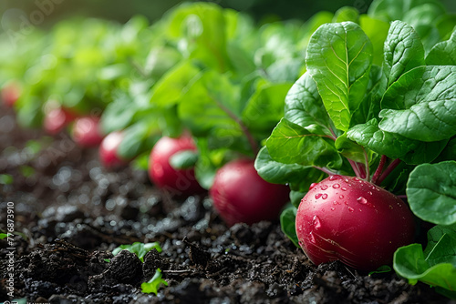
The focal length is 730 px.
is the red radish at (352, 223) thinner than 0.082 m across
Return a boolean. True
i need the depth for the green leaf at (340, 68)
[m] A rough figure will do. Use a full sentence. Looking through the camera, the green leaf at (340, 68) is about 0.25 m away.
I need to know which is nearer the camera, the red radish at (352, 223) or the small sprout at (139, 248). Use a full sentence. For the red radish at (352, 223) versus the small sprout at (139, 248), closer to the camera is the red radish.
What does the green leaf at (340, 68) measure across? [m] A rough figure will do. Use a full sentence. To fit around the green leaf at (340, 68), the fingers should spread 0.02 m.
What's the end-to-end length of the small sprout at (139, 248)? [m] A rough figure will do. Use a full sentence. The length of the small sprout at (139, 248) is about 0.02 m.
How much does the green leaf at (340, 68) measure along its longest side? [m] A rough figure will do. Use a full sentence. The longest measurement of the green leaf at (340, 68) is around 0.04 m.
